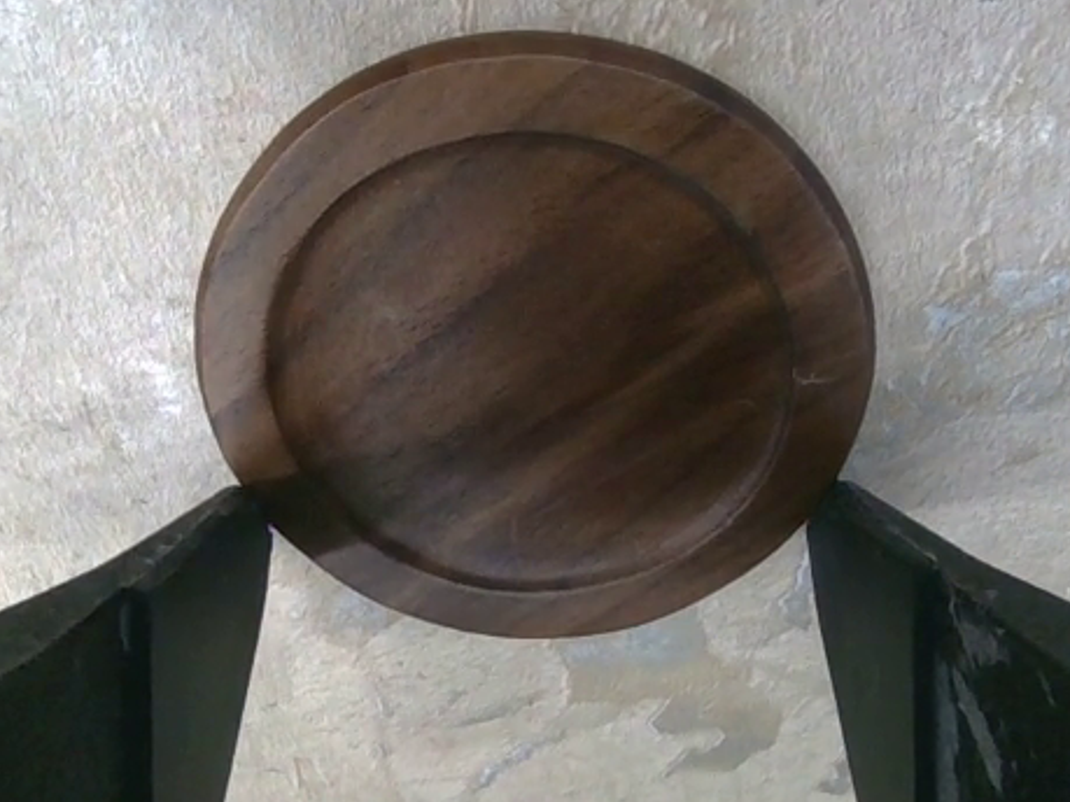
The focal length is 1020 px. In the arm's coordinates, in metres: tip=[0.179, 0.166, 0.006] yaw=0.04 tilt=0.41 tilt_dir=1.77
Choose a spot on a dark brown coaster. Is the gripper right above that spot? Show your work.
Dark brown coaster: pixel (532, 322)
Spot straight below the gripper: (539, 502)
Offset right in the image ≈ -0.001 m
Offset up in the image ≈ 0.031 m
Image right, in the arm's axes = (cos(yaw), sin(yaw)) = (cos(0.04), sin(0.04)) = (0.999, 0.040)
Image up, in the arm's axes = (-sin(yaw), cos(yaw)) = (-0.040, 0.999)
Move = offset right * image right + offset up * image up = -0.001 * (0.999, 0.040) + 0.031 * (-0.040, 0.999) = (-0.002, 0.031) m
Goal = tip + move = (0.179, 0.166) + (-0.002, 0.031) = (0.177, 0.197) m
Length of the move = sqrt((-0.002)^2 + 0.031^2) = 0.031 m
Lined up (within 0.02 m)? 0.031 >= 0.02, so no
